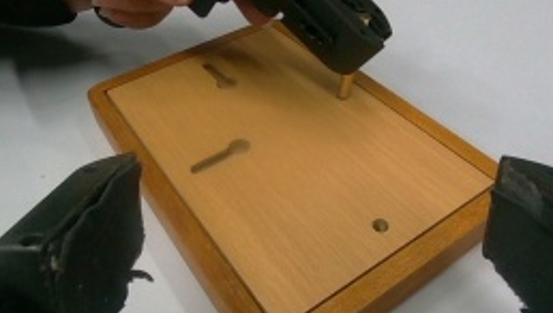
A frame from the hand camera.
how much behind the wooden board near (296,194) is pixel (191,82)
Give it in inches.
2.2
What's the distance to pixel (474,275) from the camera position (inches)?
7.0
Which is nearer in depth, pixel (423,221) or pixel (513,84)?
pixel (423,221)
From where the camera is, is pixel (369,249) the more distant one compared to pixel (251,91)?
no
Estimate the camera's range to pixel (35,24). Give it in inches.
10.5
